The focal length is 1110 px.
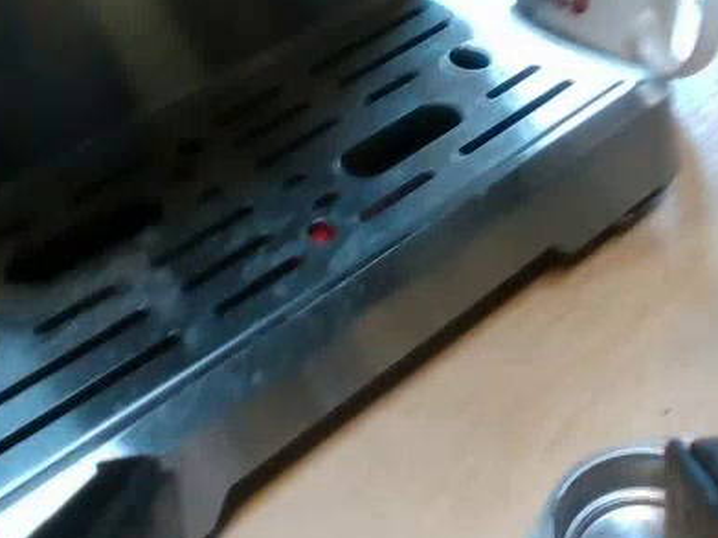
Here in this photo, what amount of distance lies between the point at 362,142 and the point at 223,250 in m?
0.07

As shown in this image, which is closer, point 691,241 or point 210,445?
point 210,445

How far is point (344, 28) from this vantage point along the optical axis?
45.5 cm

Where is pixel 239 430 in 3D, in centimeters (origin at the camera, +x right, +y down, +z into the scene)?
(-3.4, 4.6, 32.1)

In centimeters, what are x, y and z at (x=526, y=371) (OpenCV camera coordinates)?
(5.9, 3.6, 38.9)

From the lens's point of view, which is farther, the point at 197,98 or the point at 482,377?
the point at 197,98

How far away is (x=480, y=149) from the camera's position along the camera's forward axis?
1.285 feet

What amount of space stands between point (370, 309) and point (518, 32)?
16.2cm

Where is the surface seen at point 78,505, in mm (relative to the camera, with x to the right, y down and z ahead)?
(-26, 22, 103)

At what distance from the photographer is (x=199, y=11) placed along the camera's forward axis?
0.41 m

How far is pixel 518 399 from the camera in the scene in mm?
380

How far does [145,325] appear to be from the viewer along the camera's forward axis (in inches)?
13.11

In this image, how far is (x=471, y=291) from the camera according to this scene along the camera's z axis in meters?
0.38

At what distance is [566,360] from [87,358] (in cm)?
16.7

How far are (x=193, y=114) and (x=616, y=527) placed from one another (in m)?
0.21

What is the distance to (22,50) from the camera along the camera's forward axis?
0.37 m

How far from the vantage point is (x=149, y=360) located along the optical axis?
0.32 meters

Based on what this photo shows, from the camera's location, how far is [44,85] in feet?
1.24

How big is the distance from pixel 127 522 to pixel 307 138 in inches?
12.17

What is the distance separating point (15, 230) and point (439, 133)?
154mm

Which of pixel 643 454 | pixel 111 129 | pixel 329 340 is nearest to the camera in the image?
pixel 643 454

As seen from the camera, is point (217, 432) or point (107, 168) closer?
point (217, 432)

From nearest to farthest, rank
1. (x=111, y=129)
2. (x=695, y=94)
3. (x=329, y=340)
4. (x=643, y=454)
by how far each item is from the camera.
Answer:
1. (x=643, y=454)
2. (x=329, y=340)
3. (x=111, y=129)
4. (x=695, y=94)
